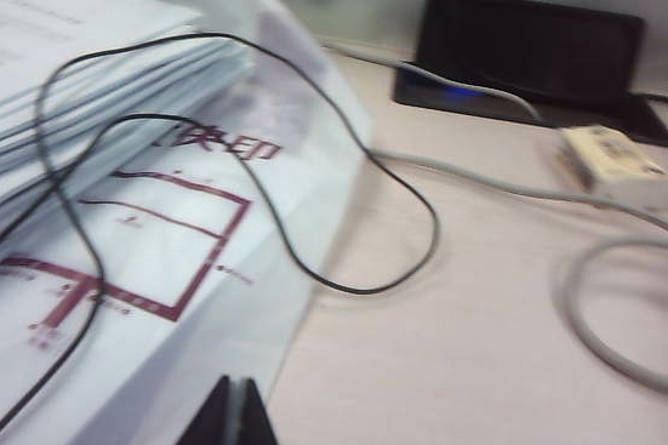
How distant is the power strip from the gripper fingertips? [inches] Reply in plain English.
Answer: The distance separating the power strip from the fingertips is 15.5 in.
